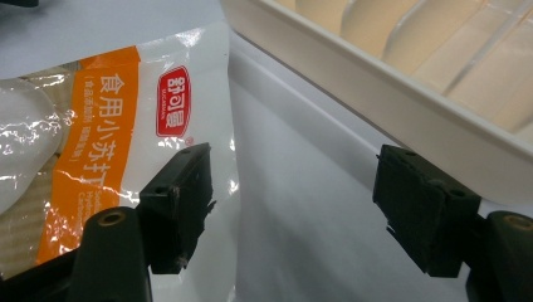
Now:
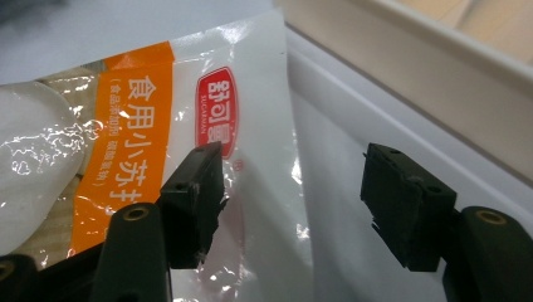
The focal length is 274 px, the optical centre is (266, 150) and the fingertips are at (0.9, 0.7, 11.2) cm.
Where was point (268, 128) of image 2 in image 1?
[214, 113]
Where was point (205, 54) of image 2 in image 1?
[166, 56]
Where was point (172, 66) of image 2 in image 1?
[138, 65]
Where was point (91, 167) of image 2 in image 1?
[67, 147]
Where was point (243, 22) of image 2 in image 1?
[197, 30]
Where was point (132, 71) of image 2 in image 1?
[104, 69]
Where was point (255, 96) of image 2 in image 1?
[204, 88]
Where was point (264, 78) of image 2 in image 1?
[212, 75]
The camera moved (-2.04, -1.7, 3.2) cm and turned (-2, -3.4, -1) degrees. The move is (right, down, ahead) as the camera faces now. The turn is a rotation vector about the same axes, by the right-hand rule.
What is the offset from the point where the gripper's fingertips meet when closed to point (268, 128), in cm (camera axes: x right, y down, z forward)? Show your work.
Same point in image 1: (214, 113)
Lens distortion: small
With the camera's turn undone = (214, 113) rotated by (2, 3.4, 1) degrees = (231, 103)
Disparity in x = 231 - 268 = -37 px
Pixels from centre = 231 - 266 = -35 px
Depth = (focal length * move right - pixels from centre * move ahead) / disparity = (274 * (-2.04) - (-35) * 3.2) / (-37) = (-558.96 - (-112)) / (-37) = -446.96 / (-37) = 12.1 cm
Right of the camera = (x - centre x) * depth / focal length = (268 - 266) * 12.1 / 274 = 0.1 cm
Down from the camera = (y - centre y) * depth / focal length = (128 - 150) * 12.1 / 274 = -1.0 cm
From the fingertips = (right, down, depth) - fingertips = (0.1, -1.0, 12.1) - (0.9, 0.7, 11.2) = (-0.8, -1.7, 0.9) cm
If I closed now, would that point be between the fingertips? maybe
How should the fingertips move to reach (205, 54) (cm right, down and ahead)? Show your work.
Same point in image 1: (166, 56)
Lens distortion: small
With the camera's turn undone = (166, 56) rotated by (2, 3.4, 1) degrees = (185, 46)
Disparity in x = 185 - 205 = -20 px
Pixels from centre = 185 - 266 = -81 px
Depth = (focal length * move right - pixels from centre * move ahead) / disparity = (274 * (-2.04) - (-81) * 3.2) / (-20) = (-558.96 - (-259.2)) / (-20) = -299.76 / (-20) = 15.0 cm
Right of the camera = (x - centre x) * depth / focal length = (205 - 266) * 15.0 / 274 = -3.3 cm
Down from the camera = (y - centre y) * depth / focal length = (54 - 150) * 15.0 / 274 = -5.3 cm
From the fingertips = (right, down, depth) - fingertips = (-3.3, -5.3, 15.0) - (0.9, 0.7, 11.2) = (-4.2, -6.0, 3.8) cm
If I closed now, would that point be between the fingertips? no
